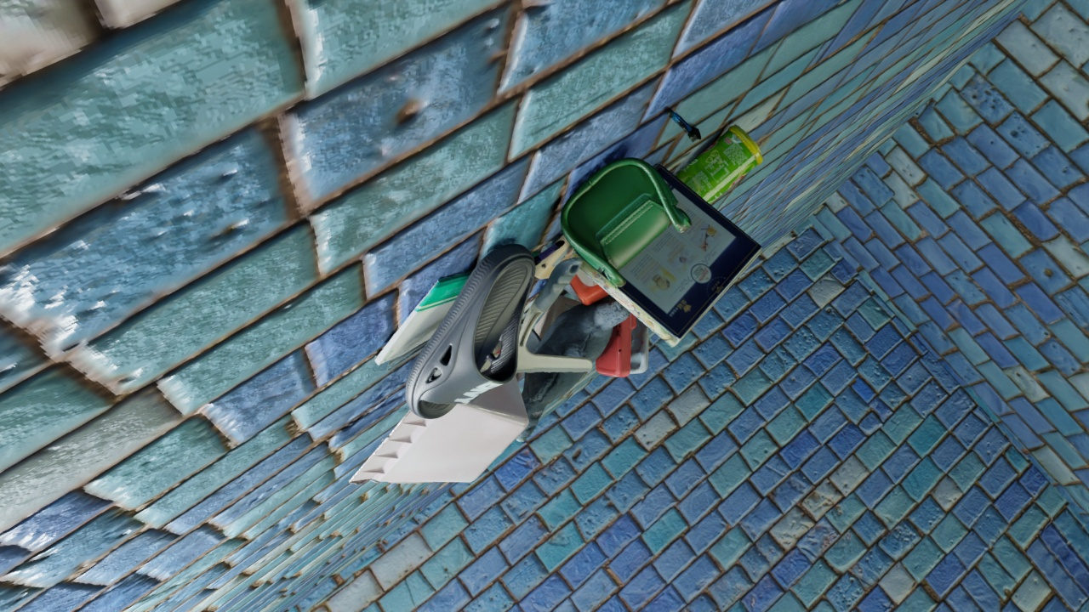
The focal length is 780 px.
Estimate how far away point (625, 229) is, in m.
0.877
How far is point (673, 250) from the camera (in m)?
1.005
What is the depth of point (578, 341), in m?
1.182
